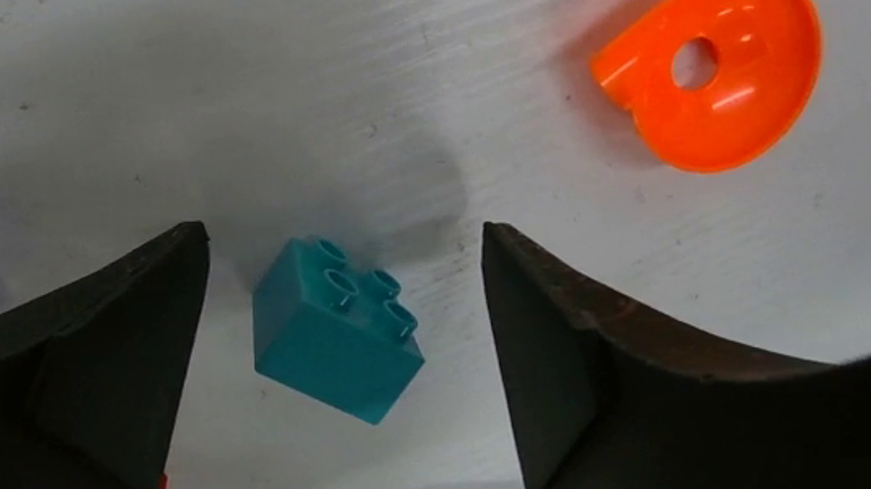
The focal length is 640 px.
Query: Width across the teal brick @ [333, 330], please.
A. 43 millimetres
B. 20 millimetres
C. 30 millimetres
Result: A
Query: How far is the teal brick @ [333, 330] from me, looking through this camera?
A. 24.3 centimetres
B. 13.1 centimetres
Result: B
